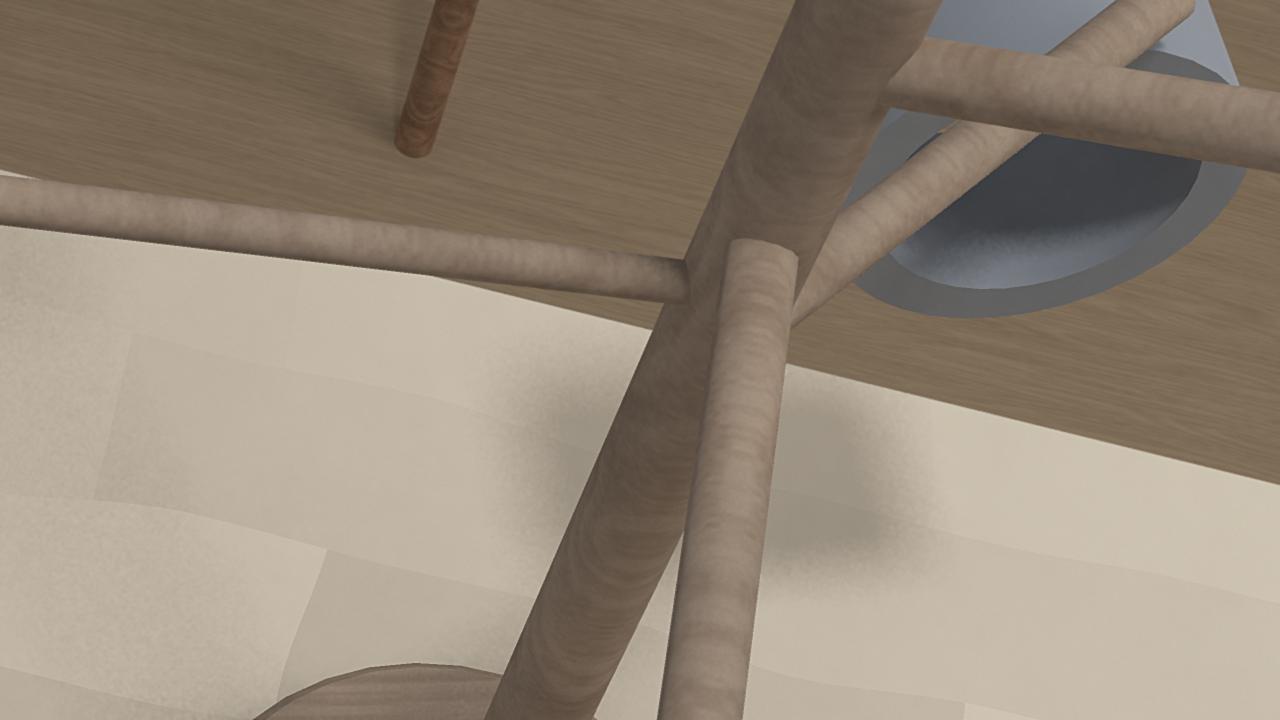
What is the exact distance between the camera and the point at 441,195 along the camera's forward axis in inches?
86.20

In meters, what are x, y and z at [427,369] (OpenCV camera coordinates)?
(-0.061, 0.003, 0.904)

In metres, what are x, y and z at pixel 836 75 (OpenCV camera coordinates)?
(0.033, -0.048, 0.525)

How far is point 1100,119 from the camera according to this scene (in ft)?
1.681

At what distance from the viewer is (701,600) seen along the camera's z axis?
504mm

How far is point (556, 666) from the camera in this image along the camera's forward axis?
2.226 ft

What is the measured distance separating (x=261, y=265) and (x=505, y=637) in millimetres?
138

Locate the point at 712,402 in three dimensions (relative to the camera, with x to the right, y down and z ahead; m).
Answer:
(0.012, 0.007, 0.536)

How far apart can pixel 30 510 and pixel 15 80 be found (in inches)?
53.42

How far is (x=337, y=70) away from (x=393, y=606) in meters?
1.413

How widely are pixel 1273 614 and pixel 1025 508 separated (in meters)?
0.080

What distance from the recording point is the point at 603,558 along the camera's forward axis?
645mm

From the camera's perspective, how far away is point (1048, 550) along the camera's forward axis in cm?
92.3

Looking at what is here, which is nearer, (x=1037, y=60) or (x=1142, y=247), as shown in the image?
(x=1037, y=60)

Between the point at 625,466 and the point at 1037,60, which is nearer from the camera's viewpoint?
the point at 1037,60

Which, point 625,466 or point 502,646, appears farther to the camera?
point 502,646

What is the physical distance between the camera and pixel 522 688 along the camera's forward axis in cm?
69.2

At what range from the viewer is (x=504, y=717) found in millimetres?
704

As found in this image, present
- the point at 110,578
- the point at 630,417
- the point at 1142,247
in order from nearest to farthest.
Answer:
1. the point at 630,417
2. the point at 1142,247
3. the point at 110,578

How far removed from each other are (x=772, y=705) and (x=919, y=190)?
273 mm

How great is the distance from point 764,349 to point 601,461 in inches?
3.80

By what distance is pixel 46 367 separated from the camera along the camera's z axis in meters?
0.871

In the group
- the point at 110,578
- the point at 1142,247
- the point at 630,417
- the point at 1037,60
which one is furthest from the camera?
the point at 110,578
